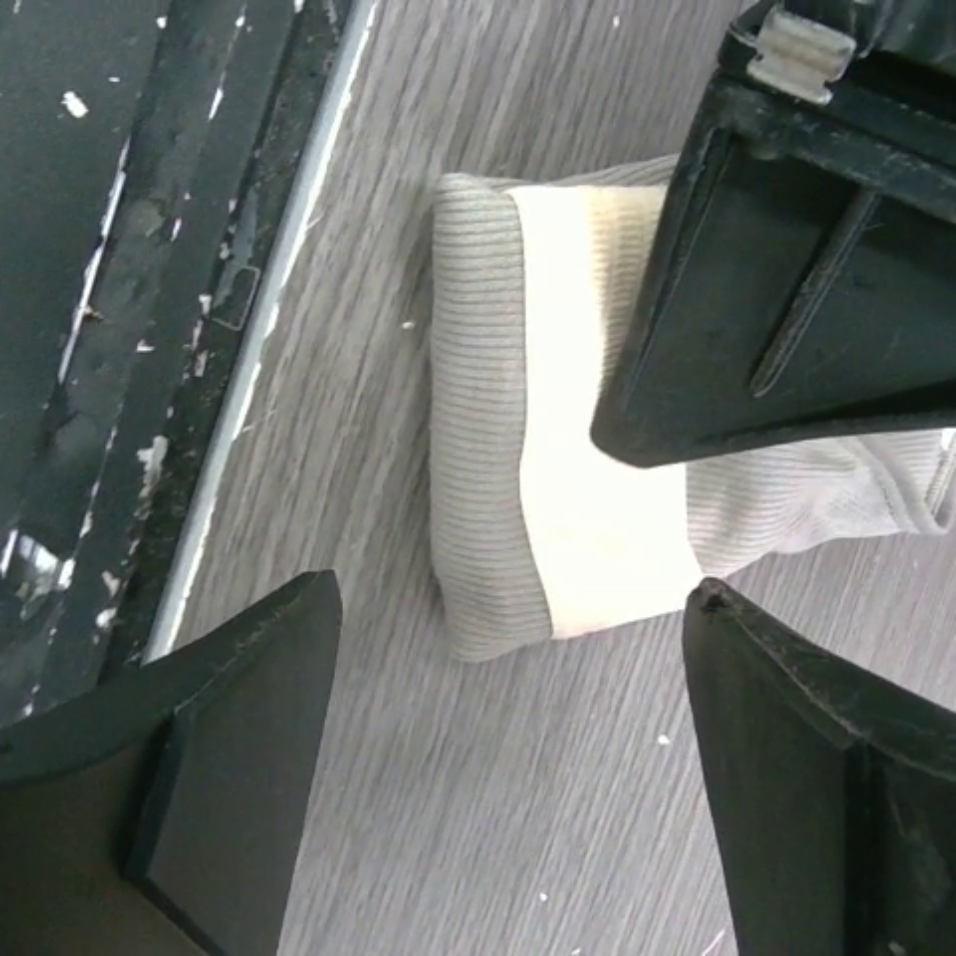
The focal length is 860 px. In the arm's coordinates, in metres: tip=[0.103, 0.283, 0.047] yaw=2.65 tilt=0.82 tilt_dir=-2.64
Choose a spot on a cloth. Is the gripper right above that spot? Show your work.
Cloth: at (582, 538)
Where the gripper would land: (439, 556)
Gap right in the image ≈ 0.024 m
Gap up in the image ≈ 0.004 m
Image right, in the arm's axes = (cos(yaw), sin(yaw)) = (cos(2.65), sin(2.65)) = (-0.882, 0.472)
Image up, in the arm's axes = (-sin(yaw), cos(yaw)) = (-0.472, -0.882)
Move = gap right * image right + gap up * image up = 0.024 * (-0.882, 0.472) + 0.004 * (-0.472, -0.882) = (-0.023, 0.008) m
New position = tip + move = (0.103, 0.283) + (-0.023, 0.008) = (0.080, 0.291) m
Distance to move = sqrt((-0.023)^2 + 0.008^2) = 0.024 m
Lined up (within 0.02 m)? 0.024 >= 0.02, so no
